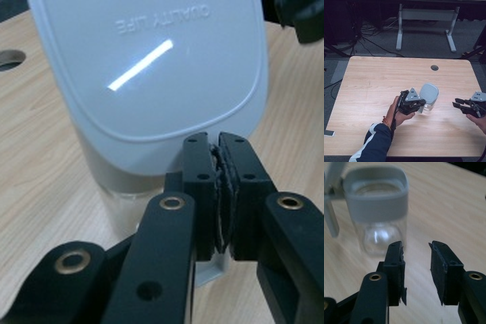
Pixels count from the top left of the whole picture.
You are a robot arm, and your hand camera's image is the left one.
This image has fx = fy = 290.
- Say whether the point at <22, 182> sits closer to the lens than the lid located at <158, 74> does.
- No.
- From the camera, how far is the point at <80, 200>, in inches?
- 8.7 inches.
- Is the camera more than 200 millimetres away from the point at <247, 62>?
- No.
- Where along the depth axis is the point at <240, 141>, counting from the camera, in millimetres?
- 108 millimetres.
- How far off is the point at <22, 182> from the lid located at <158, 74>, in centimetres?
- 16.2 centimetres.
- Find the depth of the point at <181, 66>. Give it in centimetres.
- 12.6 centimetres.
